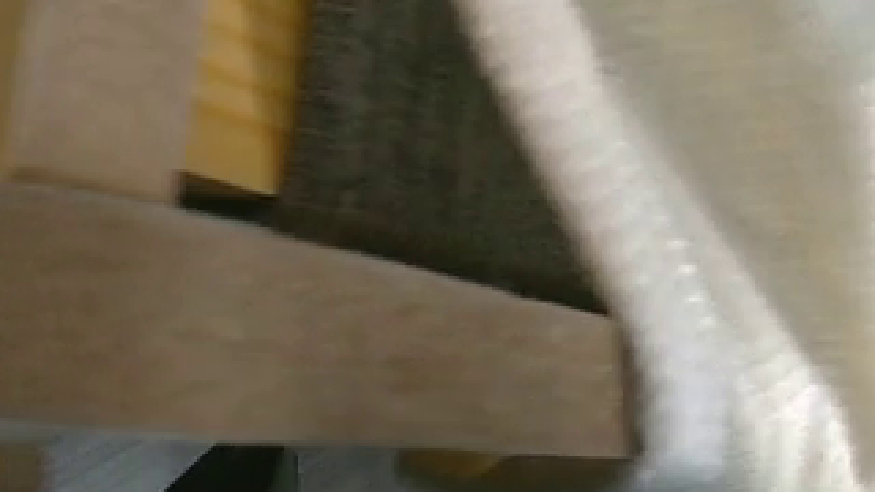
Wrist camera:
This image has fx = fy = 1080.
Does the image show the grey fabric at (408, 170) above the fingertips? Yes
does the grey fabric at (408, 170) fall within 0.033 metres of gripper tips No
